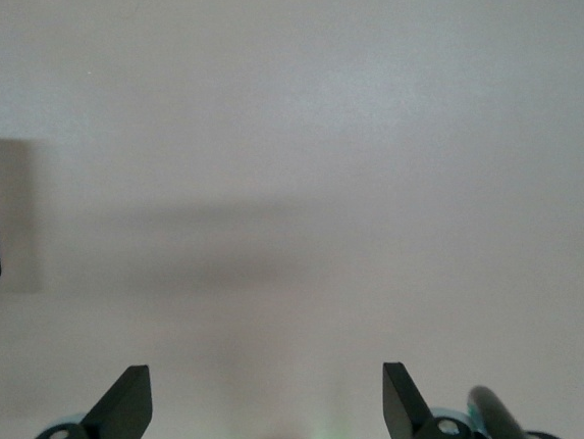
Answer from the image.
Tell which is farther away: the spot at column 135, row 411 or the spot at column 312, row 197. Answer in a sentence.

The spot at column 312, row 197 is further.

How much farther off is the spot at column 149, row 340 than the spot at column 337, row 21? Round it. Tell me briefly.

Just about 0.11 m.

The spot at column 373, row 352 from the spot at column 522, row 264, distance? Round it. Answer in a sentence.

It's about 0.28 m.

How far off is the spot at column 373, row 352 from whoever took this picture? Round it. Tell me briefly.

0.67 m or so.

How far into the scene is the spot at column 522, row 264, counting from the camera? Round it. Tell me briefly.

0.63 m or so.

